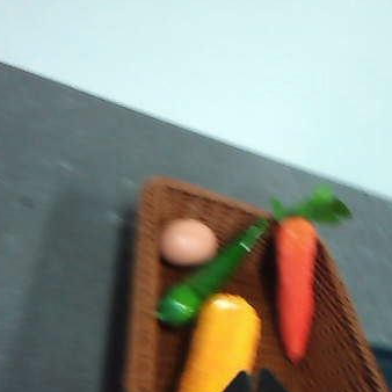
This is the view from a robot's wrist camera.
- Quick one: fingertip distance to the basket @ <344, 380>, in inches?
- 12.2 in.
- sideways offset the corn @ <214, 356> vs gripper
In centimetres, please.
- Maybe 2.8 cm left.
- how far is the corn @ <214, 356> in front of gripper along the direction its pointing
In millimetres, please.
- Roughly 205 mm.
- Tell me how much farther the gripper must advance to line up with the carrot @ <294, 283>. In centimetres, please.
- Roughly 33.7 cm.
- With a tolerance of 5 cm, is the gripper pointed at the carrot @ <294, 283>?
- No.
